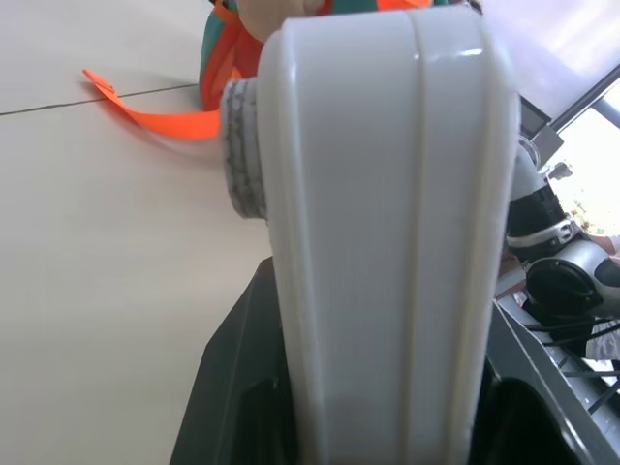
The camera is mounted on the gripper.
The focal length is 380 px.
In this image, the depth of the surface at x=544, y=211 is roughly 36.3 cm.
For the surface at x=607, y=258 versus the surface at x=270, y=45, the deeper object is the surface at x=607, y=258.
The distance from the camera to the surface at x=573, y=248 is 36.9 cm.
